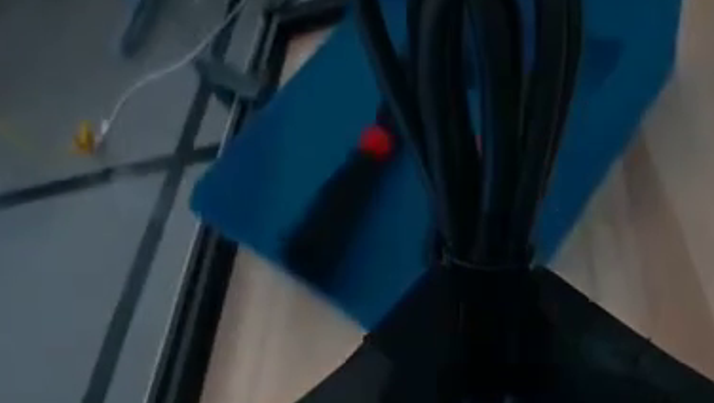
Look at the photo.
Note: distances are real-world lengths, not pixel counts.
What's the length of the vector from the point at (221, 177) to the point at (646, 168)? 0.237 metres.
i need the depth for the point at (169, 219) 1.962 metres.
Give the depth of the point at (646, 168) relative to the camera. 0.314 metres.
How far from the camera would you say the point at (46, 101) is? 2.824 metres.
The point at (638, 229) closer than 0.2 metres to the lens? No.
